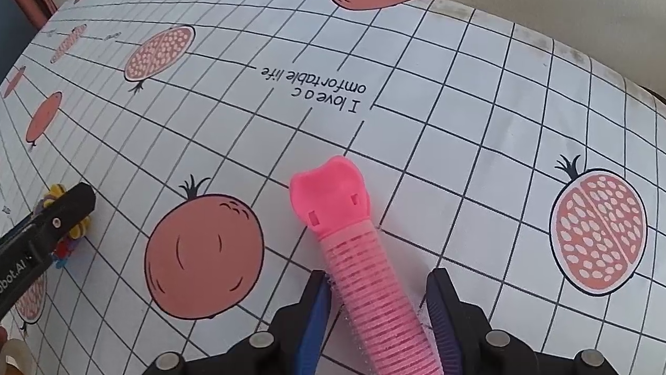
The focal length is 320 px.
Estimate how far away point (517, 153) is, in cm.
15.0
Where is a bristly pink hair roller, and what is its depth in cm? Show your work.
Position in the image: (330, 199)
Edge pixels: (347, 314), (402, 289)
Span in pixels = sqrt((402 - 347)^2 + (314 - 289)^2) = 60 px
Physical span ≈ 2.1 cm
Distance from the camera = focal length * physical span / span in pixels = 320 * 2.1 / 60 = 11.2 cm
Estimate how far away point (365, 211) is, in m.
0.12
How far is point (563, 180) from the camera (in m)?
0.14
